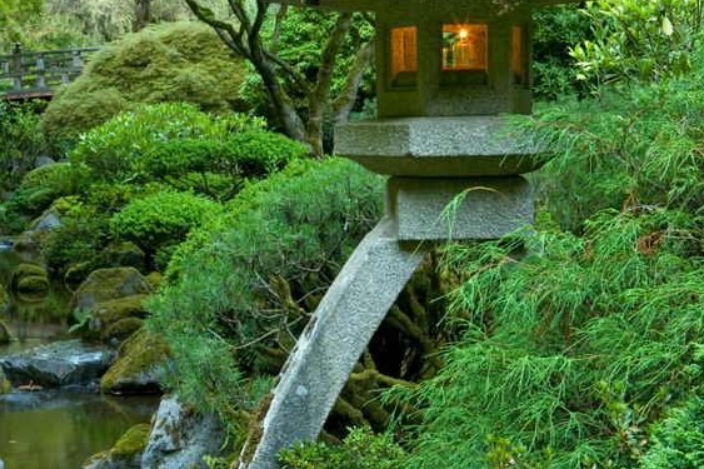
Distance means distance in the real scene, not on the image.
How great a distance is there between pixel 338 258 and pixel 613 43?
232 centimetres

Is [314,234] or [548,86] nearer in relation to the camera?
[314,234]

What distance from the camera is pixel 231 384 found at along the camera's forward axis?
6.32 meters

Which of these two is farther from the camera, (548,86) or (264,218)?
(548,86)

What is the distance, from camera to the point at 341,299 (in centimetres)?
514

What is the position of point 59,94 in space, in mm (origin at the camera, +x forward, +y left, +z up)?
(21171, 5836, 2793)

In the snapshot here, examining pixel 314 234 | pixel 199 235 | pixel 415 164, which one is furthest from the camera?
pixel 199 235

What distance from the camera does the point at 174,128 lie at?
14.6 m

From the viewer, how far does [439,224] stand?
5.09m

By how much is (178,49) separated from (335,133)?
1467 cm

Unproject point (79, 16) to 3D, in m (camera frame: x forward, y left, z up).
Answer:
(30.17, 7.75, 6.19)

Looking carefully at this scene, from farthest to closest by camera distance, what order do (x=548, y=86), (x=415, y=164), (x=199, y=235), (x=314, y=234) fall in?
(x=548, y=86)
(x=199, y=235)
(x=314, y=234)
(x=415, y=164)

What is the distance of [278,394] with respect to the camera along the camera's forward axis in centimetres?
523

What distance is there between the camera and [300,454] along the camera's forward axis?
496cm

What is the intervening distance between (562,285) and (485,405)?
52 cm

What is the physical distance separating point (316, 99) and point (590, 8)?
6.26 metres

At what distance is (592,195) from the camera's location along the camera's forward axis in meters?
4.93

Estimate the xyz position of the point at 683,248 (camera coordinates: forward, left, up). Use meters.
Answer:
(4.19, -1.27, -0.05)

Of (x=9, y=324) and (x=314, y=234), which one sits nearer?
(x=314, y=234)

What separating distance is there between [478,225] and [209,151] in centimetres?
803

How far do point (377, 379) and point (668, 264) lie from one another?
2.51m

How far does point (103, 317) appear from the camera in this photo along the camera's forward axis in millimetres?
12193

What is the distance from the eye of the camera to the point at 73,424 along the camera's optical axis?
369 inches
